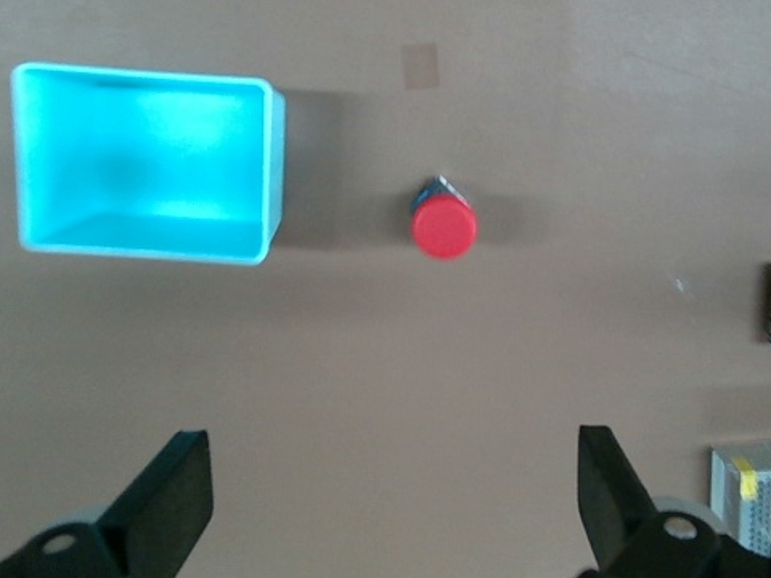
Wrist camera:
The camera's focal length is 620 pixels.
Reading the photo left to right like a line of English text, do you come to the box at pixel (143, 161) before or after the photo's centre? before
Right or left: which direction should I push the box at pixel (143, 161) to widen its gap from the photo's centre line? left
